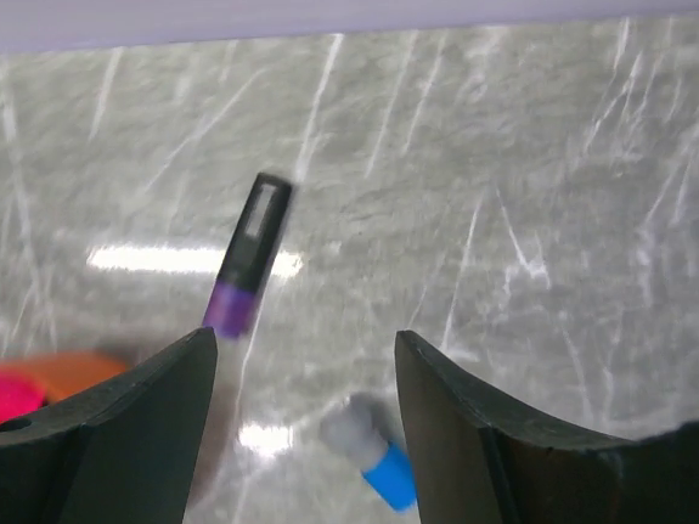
Prompt: Please estimate the fingertips' distance from the purple pen located at <254, 242>.
Response: approx 6.2 inches

Prompt: how far do I still have to push forward to be even with the purple cap located at <230, 308>
Response: Approx. 3.9 inches.

Prompt: Which side would I find the purple cap located at <230, 308> on relative to my fingers, left or right?
Response: Left, judging by the image.

